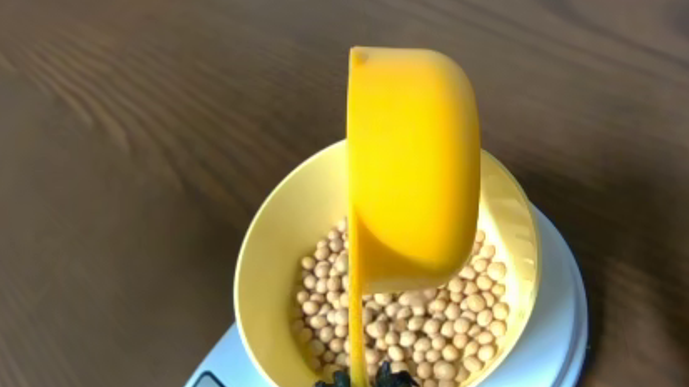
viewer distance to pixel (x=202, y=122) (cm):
41.0
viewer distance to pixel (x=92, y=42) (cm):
52.8
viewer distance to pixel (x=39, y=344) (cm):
35.2
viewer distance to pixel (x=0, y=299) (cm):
38.7
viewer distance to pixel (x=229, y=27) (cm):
46.1
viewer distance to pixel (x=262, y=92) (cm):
40.4
